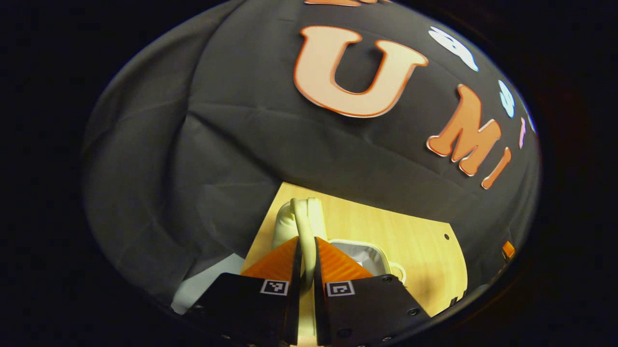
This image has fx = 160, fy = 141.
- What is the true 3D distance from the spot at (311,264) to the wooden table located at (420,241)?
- 770 mm
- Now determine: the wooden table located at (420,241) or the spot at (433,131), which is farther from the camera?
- The wooden table located at (420,241)
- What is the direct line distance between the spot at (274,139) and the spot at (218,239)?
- 783 mm
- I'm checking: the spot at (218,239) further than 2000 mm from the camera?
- No
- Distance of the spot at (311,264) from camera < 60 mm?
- No
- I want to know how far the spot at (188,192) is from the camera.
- 529 mm
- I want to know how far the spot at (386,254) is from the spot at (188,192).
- 878 mm
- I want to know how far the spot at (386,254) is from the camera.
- 476 mm
